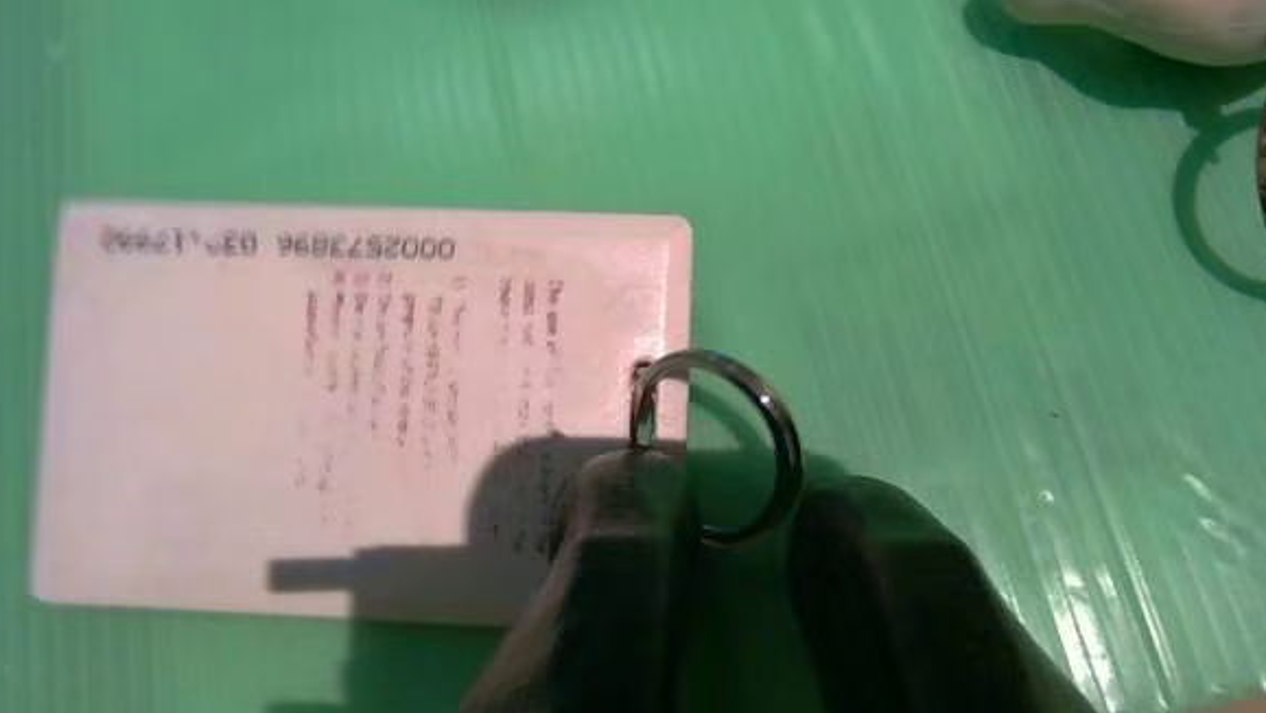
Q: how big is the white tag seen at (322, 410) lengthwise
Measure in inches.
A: 3.2 inches
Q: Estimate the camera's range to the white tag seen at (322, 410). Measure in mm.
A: 120 millimetres
